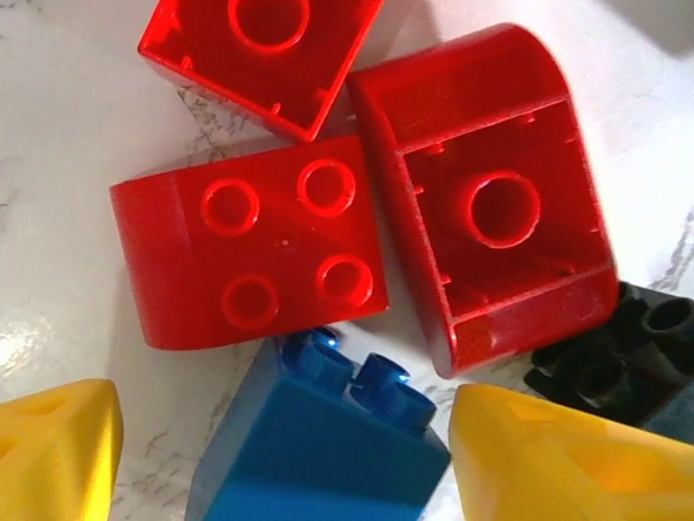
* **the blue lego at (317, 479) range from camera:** 8 centimeters.
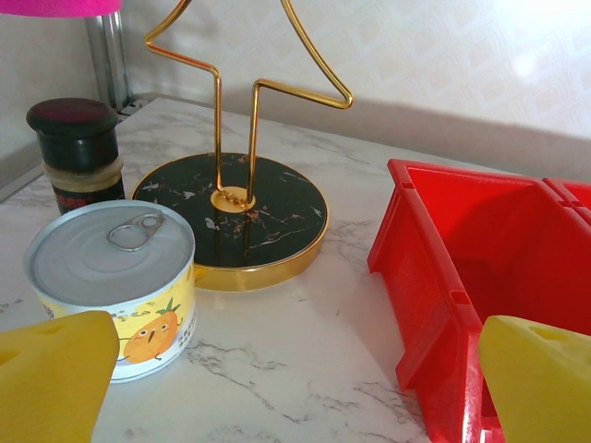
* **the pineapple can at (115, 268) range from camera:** 17 centimeters.
